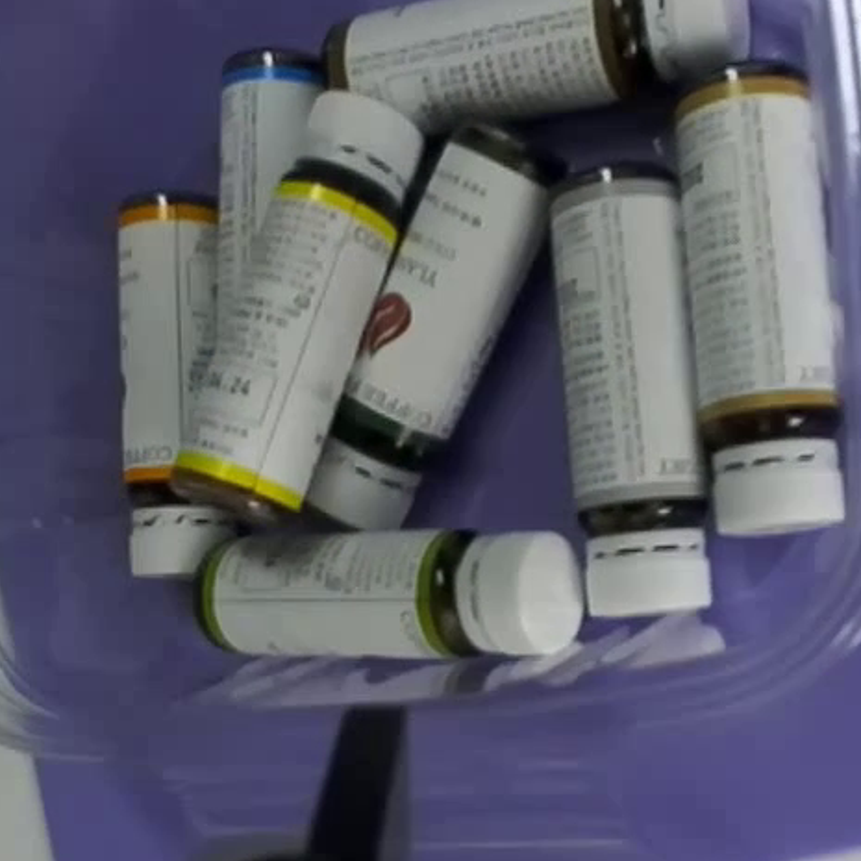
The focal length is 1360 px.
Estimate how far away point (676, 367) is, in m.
0.233
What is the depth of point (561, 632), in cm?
24.0
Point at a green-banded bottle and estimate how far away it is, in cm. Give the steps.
Location: (332, 595)
Opposite edges: (390, 660), (393, 531)
Size in pixels = √((393 - 390)² + (660 - 531)²) = 129 px
Real size ≈ 2.4 cm
Depth = focal length × real size / size in pixels = 1360 × 2.4 / 129 = 25.3 cm
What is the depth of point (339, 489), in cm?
26.0
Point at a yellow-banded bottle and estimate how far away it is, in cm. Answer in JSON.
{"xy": [297, 336], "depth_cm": 24.3}
